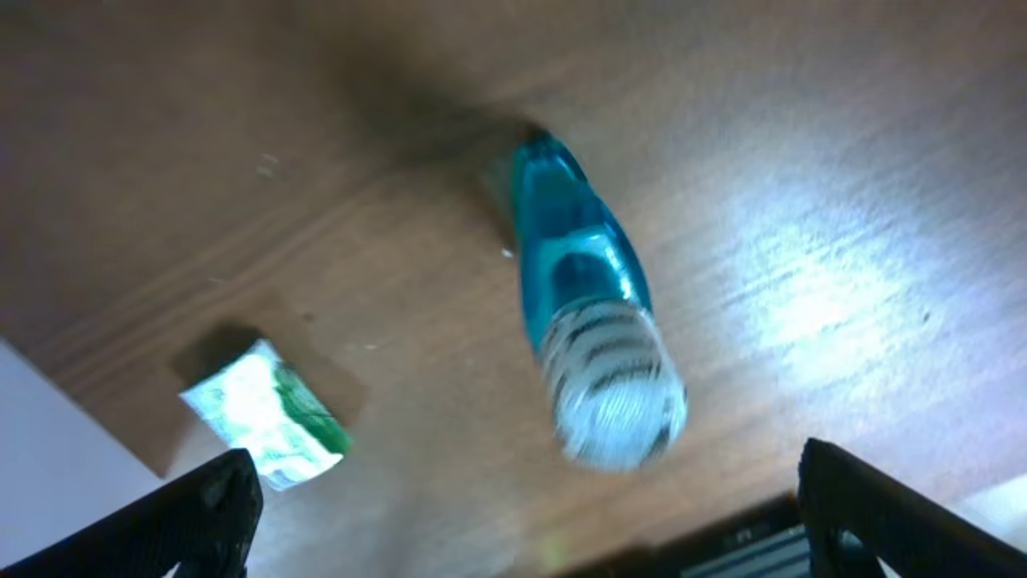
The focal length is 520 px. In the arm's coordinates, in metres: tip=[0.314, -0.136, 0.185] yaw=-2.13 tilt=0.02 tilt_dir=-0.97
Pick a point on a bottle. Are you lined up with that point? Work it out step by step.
Bottle: at (618, 398)
Going straight down, the gripper lands at: (507, 206)
Gap right in the image ≈ 0.026 m
Gap up in the image ≈ 0.001 m
Image right, in the arm's axes = (cos(yaw), sin(yaw)) = (cos(-2.13), sin(-2.13)) = (-0.531, -0.848)
Image up, in the arm's axes = (-sin(yaw), cos(yaw)) = (0.848, -0.531)
Move = gap right × image right + gap up × image up = 0.026 × (-0.531, -0.848) + 0.001 × (0.848, -0.531) = (-0.013, -0.023) m
New position = tip + move = (0.314, -0.136) + (-0.013, -0.023) = (0.301, -0.159) m
Length of the move = √((-0.013)² + (-0.023)²) = 0.026 m
Lined up (within 0.02 m)? 0.026 ≥ 0.02, so no
